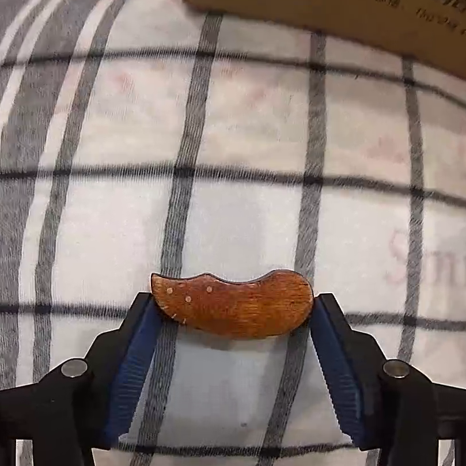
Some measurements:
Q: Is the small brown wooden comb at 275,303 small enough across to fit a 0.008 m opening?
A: nope
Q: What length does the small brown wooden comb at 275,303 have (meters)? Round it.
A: ~0.05 m
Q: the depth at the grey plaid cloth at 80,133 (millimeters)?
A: ~138 mm
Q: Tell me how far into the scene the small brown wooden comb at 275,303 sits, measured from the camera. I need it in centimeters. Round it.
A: ~11 cm
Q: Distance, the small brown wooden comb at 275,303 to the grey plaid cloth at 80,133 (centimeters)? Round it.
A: ~10 cm
